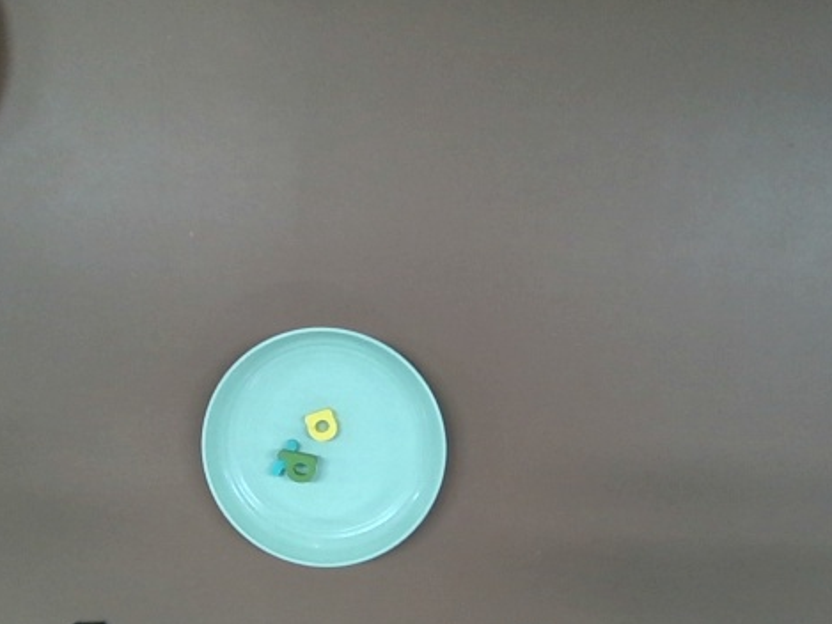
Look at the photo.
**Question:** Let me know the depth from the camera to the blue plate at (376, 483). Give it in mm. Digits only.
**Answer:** 578

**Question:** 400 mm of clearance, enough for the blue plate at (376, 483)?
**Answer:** Yes.

